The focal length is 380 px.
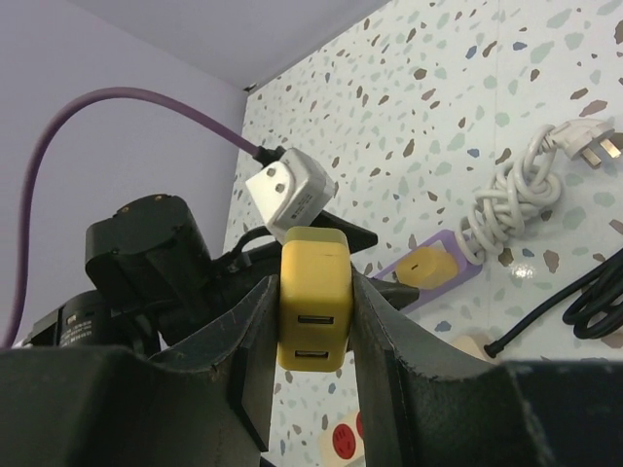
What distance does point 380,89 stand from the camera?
0.55m

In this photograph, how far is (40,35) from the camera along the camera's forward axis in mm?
685

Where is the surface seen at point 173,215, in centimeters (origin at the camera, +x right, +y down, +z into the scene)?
(-9.1, -1.5, 23.9)

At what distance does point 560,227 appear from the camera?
0.34 m

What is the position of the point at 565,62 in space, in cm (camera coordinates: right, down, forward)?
(23.4, -16.8, 36.0)

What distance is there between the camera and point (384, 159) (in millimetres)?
517

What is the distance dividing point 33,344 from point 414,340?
1.023ft

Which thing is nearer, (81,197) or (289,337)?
(289,337)

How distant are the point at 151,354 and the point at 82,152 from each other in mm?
612

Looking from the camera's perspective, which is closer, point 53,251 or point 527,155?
point 527,155

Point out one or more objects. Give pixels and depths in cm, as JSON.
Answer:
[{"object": "yellow plug", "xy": [311, 311], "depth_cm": 13.3}]

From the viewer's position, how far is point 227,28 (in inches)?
28.69

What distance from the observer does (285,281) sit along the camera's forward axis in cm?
13.6

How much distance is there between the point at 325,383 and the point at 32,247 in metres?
0.56

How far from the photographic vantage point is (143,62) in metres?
0.80

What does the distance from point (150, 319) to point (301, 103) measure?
544 millimetres

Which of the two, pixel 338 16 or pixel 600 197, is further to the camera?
pixel 338 16

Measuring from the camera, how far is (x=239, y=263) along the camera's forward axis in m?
0.29
